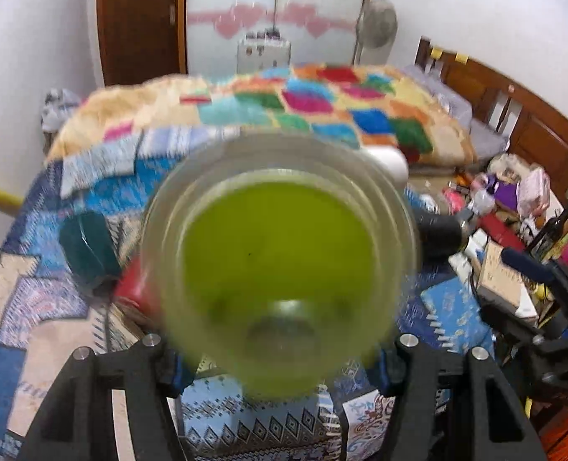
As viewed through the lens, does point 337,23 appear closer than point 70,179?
No

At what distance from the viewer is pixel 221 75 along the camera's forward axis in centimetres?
178.1

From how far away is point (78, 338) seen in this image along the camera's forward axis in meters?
0.196

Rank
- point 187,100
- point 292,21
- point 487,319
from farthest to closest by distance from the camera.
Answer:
point 292,21
point 187,100
point 487,319

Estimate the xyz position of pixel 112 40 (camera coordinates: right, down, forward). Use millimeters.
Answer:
(-1694, -1865, 1573)

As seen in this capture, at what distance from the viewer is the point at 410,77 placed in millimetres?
1073

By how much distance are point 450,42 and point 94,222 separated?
6.056 feet

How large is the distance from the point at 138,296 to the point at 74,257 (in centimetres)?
11.0

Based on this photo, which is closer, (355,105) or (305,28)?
(355,105)

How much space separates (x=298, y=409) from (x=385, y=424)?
0.093m

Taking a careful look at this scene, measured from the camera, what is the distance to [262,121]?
1.980ft

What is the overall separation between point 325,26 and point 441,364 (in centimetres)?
237.5

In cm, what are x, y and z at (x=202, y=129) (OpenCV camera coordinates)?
(-18.3, -22.8, 53.1)

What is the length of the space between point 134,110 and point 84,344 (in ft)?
2.179

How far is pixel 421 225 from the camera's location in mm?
277

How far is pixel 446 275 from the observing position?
299 mm

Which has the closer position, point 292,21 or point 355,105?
point 355,105

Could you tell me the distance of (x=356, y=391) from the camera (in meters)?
0.197

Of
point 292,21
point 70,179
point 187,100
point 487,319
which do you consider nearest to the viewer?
point 487,319

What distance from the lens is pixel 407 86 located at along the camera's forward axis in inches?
37.82

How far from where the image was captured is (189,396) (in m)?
0.184

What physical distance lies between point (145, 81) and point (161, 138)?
2351 millimetres

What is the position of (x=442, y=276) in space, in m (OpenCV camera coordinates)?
(0.216, 0.063, 0.299)
